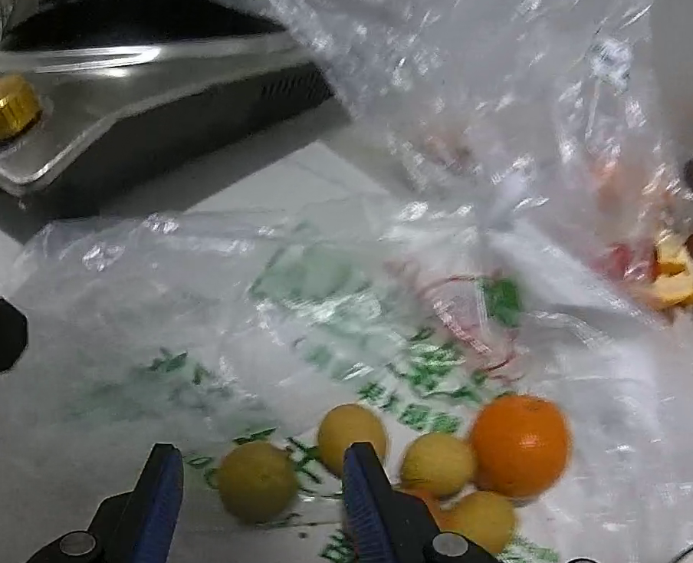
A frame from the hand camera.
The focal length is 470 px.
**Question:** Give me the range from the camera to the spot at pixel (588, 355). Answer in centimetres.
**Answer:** 19.5 centimetres

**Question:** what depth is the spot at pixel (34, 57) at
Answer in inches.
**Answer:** 9.6 inches

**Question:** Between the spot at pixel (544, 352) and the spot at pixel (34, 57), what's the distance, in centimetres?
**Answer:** 34.8 centimetres

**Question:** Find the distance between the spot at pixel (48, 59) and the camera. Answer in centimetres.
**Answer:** 24.2 centimetres

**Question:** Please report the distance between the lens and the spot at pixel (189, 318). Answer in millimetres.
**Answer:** 194 millimetres

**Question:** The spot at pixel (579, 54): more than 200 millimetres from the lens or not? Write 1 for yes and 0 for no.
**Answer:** 1

